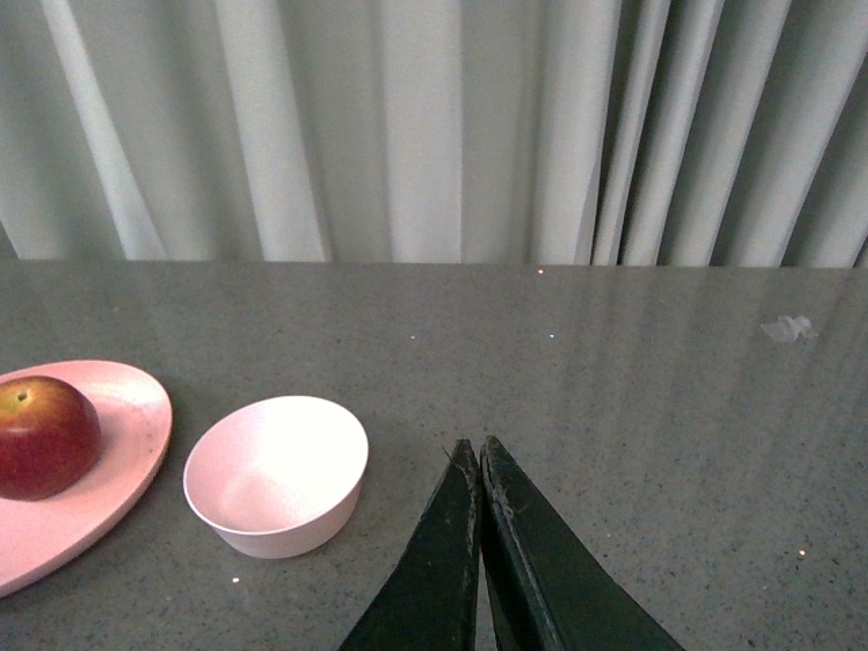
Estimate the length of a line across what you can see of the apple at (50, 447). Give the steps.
True size ≈ 8.1 cm
Edges: (50, 377), (50, 494)
Apparent size = 494 − 377 = 117 px
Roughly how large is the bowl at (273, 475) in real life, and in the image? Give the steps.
True size ≈ 11.9 cm
Edges: (218, 535), (344, 409)
Apparent size = √((344 − 218)² + (535 − 409)²) = 178 px
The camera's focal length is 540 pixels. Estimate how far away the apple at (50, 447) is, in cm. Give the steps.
Depth = focal length × true size ÷ apparent size = 540 × 8.1 ÷ 117 = 37.4 cm
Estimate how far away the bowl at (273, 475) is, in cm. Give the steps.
Depth = focal length × true size ÷ apparent size = 540 × 11.9 ÷ 178 = 36.1 cm
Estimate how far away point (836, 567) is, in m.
0.337
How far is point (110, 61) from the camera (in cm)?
56.8
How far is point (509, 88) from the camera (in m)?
0.586
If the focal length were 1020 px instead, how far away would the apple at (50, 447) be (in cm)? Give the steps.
Depth = focal length × true size ÷ apparent size = 1020 × 8.1 ÷ 117 = 70.6 cm
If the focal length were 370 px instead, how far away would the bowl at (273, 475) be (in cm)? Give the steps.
Depth = focal length × true size ÷ apparent size = 370 × 11.9 ÷ 178 = 24.7 cm
